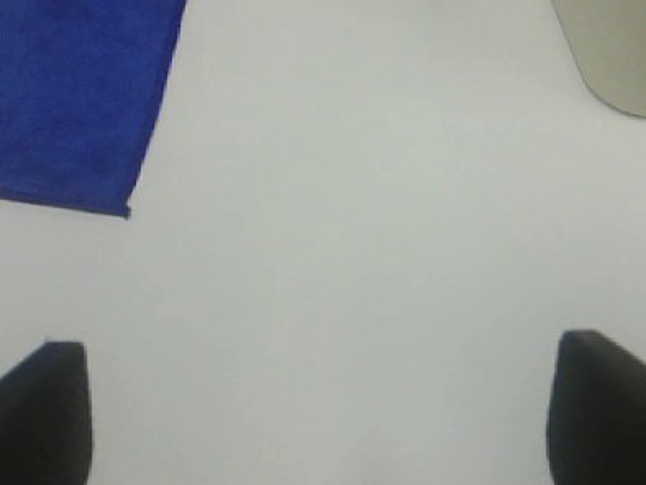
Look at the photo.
Along the viewing direction, how far away is the surface at (148,117), in centimetres? 40.8 cm
Compare the surface at (258,412) with the surface at (135,112): which one is closer to the camera? the surface at (258,412)
Checking: how far is the surface at (120,130) from my camera right now, in centimetres? 40.3 cm
which of the surface at (495,176) and the surface at (235,379) does the camera see from farther away the surface at (495,176)
The surface at (202,236) — depth, in centimetres? 37.8 cm
